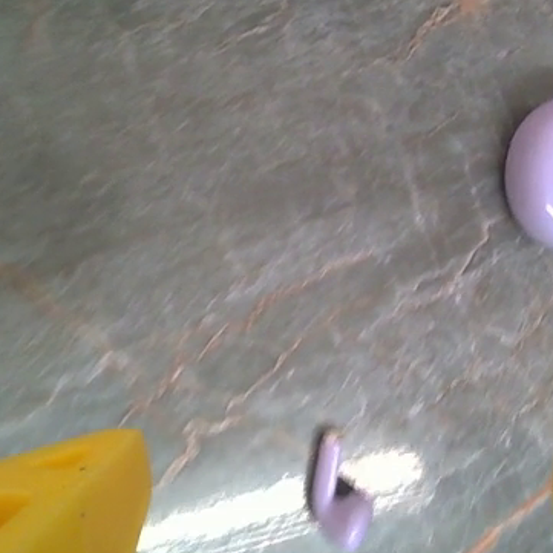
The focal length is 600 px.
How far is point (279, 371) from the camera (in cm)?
16.5
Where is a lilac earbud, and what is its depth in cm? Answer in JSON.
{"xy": [340, 506], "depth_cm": 16.7}
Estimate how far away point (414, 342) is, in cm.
18.3
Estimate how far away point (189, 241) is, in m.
0.153
